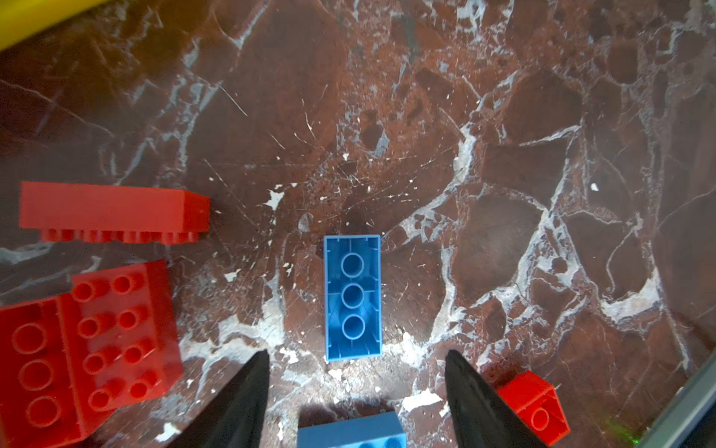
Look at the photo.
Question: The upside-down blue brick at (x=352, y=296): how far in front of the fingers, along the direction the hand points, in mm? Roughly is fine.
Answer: About 48 millimetres along the axis.

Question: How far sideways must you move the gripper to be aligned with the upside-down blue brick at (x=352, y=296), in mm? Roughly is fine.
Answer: 2 millimetres to the left or so.

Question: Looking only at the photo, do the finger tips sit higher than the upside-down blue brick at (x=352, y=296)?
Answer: No.

